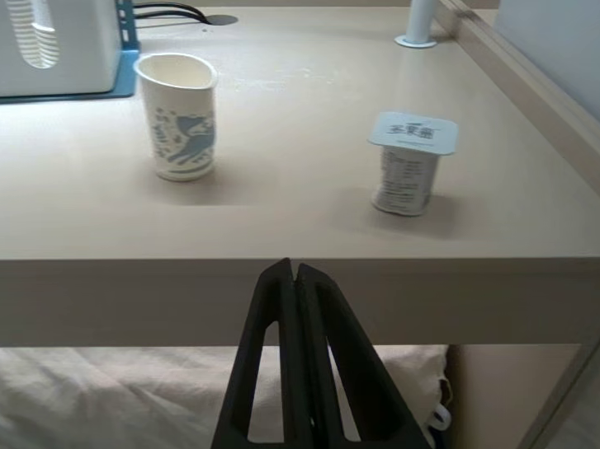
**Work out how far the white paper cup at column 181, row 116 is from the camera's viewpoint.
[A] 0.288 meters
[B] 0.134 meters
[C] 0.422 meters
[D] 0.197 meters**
C

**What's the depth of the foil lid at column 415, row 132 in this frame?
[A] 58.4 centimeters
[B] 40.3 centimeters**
B

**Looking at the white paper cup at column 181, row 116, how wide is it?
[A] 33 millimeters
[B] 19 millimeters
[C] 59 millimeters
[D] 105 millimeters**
C

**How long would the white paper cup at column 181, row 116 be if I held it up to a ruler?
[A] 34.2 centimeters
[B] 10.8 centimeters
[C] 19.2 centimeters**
B

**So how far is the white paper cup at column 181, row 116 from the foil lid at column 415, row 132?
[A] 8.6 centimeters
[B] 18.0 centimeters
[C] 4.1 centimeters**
B

